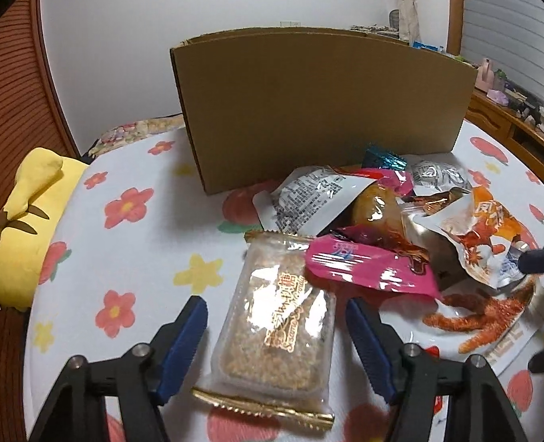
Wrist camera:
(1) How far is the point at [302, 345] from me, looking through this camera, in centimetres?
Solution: ~9 cm.
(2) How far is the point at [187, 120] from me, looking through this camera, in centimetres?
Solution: ~15 cm.
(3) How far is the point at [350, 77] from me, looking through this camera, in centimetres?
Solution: ~15 cm.
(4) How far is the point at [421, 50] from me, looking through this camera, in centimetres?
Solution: ~14 cm.
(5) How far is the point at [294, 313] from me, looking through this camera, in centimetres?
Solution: ~10 cm.
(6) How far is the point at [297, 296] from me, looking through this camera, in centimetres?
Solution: ~11 cm.
